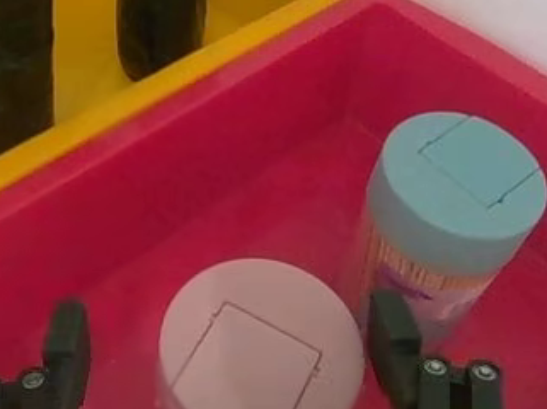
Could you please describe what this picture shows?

Two round containers, one with a pale pink lid and one with a light blue lid, sit in a red bin with dark gripper fingers at the edge of the view.

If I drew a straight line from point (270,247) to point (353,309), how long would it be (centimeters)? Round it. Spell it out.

four centimetres

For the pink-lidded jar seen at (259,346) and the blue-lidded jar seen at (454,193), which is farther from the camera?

the blue-lidded jar

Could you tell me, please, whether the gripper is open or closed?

The gripper is open.

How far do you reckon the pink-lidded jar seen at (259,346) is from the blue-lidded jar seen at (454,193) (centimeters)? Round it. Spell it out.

eight centimetres

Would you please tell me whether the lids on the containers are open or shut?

They are shut.

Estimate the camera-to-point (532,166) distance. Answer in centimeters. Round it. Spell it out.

twenty-one centimetres

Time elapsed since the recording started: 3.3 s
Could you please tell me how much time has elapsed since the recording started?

The elapsed time is 3.3 s.

